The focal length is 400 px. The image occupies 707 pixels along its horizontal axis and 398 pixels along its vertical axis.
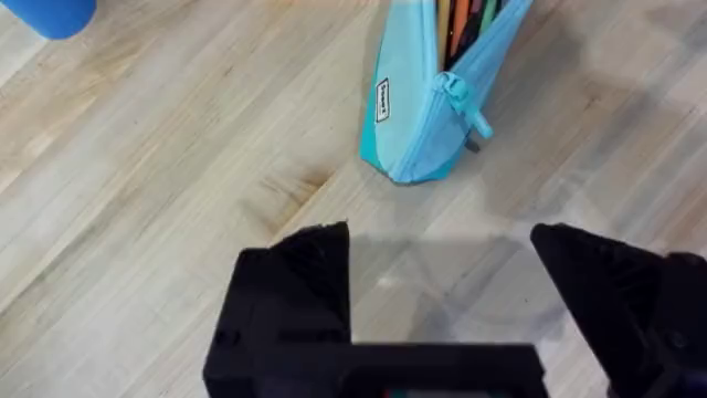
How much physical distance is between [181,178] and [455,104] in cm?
25.2

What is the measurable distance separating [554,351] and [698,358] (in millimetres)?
207

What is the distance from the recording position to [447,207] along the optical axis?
0.338 metres

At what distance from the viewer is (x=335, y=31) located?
1.244 feet

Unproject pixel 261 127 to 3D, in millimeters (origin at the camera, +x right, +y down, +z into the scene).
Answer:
(-82, -69, 370)

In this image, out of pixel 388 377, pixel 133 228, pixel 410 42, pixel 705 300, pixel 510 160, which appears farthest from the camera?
pixel 133 228

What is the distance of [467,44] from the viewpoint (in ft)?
1.021

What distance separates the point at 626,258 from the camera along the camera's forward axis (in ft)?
0.532

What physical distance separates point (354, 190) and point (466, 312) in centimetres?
13.6

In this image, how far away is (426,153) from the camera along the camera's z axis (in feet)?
0.952

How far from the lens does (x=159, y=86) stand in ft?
1.280

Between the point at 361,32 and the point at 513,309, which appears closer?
the point at 513,309

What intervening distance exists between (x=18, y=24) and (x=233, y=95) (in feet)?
0.843

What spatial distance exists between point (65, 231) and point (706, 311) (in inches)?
17.82

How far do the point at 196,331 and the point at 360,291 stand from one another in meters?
0.145

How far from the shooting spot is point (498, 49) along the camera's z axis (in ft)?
0.912

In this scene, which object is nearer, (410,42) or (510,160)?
(410,42)

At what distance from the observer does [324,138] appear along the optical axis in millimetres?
361

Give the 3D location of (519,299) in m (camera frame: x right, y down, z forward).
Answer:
(0.135, 0.076, 0.319)

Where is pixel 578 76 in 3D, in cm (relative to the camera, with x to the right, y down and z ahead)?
(19.6, -10.8, 34.6)

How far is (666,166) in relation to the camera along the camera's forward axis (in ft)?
1.065

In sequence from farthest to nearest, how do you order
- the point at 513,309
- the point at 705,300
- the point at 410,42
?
the point at 513,309 > the point at 410,42 > the point at 705,300

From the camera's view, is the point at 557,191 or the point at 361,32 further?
the point at 361,32
